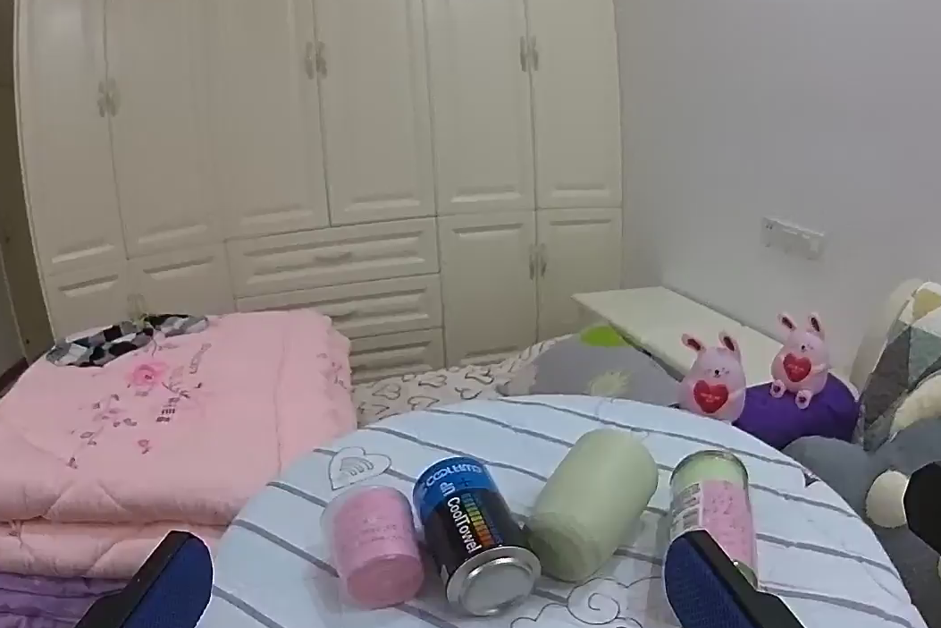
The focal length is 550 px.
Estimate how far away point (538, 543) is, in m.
0.37
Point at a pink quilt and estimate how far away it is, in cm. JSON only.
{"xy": [81, 464], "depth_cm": 82.7}
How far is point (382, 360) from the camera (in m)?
2.21
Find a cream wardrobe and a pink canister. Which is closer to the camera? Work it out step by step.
Cream wardrobe: pixel (315, 64), depth ≈ 173.4 cm
Pink canister: pixel (369, 532), depth ≈ 36.3 cm
Comparison: 36.3 < 173.4
Closer to the camera: pink canister
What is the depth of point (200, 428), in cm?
96.8
